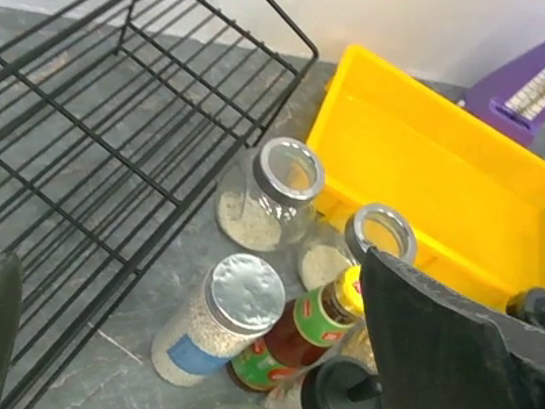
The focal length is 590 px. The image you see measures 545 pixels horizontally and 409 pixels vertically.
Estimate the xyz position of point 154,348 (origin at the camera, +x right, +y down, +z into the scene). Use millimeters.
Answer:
(-103, 125, 502)

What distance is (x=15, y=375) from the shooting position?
0.448 meters

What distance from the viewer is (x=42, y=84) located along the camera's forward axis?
0.599 metres

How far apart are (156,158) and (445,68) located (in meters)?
0.507

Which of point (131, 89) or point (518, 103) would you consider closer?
point (131, 89)

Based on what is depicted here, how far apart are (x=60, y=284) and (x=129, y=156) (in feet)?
0.535

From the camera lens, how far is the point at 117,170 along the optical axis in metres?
0.587

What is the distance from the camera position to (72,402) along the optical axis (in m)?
0.458

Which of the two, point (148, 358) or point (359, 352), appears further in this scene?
point (359, 352)

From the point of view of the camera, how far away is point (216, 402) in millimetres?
517

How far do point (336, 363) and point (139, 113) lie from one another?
0.346 metres

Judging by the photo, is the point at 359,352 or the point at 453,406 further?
the point at 359,352

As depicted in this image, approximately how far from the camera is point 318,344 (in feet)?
1.466

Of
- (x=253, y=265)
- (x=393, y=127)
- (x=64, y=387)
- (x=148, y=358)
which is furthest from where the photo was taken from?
(x=393, y=127)

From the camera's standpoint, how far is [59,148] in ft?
1.862

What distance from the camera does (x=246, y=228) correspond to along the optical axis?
0.583 meters

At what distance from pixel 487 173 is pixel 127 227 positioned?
0.523 meters

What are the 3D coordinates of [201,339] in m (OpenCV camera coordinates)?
(-0.053, 0.098, 0.427)

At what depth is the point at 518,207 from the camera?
84.6 centimetres

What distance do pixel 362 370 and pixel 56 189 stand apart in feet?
1.050

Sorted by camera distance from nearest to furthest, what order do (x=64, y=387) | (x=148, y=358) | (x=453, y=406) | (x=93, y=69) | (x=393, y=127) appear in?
(x=453, y=406)
(x=64, y=387)
(x=148, y=358)
(x=93, y=69)
(x=393, y=127)

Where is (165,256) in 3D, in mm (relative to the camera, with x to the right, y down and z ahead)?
(-106, 50, 564)

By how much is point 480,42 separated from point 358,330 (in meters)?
0.507
